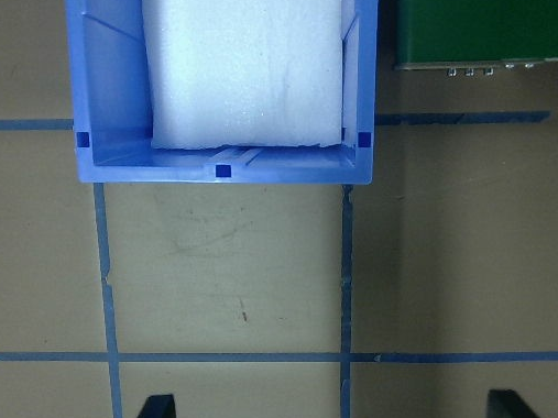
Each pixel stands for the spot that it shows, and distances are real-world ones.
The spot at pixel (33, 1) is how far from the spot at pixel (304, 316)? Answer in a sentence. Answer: I get 15.2 inches.
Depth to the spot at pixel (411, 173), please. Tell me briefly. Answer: About 18.9 inches from the camera.
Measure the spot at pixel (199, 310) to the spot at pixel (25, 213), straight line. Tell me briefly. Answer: Approximately 7.7 inches.
